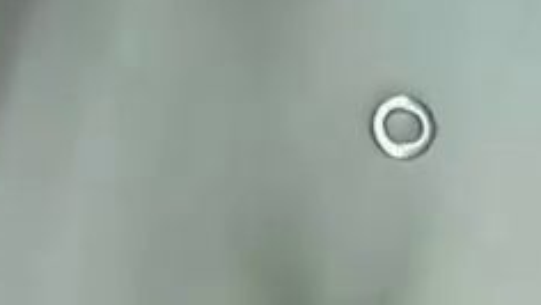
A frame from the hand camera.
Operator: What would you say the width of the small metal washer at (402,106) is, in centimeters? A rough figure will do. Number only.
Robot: 2
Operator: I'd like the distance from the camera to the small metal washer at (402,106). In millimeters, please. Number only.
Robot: 143
